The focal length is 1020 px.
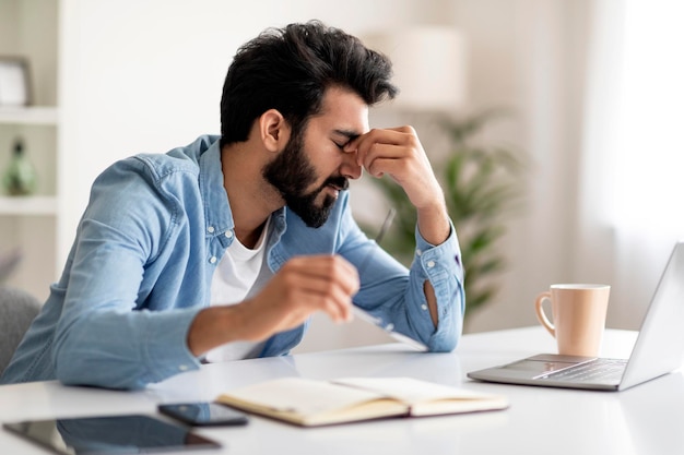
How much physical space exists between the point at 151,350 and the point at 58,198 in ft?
6.55

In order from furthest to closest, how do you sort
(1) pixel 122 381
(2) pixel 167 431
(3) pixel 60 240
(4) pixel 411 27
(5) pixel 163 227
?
1. (4) pixel 411 27
2. (3) pixel 60 240
3. (5) pixel 163 227
4. (1) pixel 122 381
5. (2) pixel 167 431

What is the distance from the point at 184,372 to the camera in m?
1.34

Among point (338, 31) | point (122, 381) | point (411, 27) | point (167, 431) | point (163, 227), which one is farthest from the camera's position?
point (411, 27)

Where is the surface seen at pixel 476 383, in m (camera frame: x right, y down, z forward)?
(0.19, 0.22, 1.41)

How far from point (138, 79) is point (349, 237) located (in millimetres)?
1707

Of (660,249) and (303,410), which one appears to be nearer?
(303,410)

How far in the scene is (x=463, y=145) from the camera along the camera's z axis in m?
4.08

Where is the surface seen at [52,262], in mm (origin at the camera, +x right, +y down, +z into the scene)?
(-899, 109, 3176)

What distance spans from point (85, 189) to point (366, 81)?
1.77 metres

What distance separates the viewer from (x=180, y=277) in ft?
5.37

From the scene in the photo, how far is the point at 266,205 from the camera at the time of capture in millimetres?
1864

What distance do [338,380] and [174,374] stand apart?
0.20 m

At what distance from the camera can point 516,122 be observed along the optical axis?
3.97m

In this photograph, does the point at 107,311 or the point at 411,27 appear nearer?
the point at 107,311

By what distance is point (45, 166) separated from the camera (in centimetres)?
322

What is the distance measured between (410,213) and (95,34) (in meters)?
1.27

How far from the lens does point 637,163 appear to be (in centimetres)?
347

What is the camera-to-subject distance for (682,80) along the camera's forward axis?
332cm

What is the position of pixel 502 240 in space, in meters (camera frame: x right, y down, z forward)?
(0.64, 0.05, 4.05)

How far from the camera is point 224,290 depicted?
1.87 m

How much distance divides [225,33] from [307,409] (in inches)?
108

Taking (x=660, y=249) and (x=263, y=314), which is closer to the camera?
(x=263, y=314)
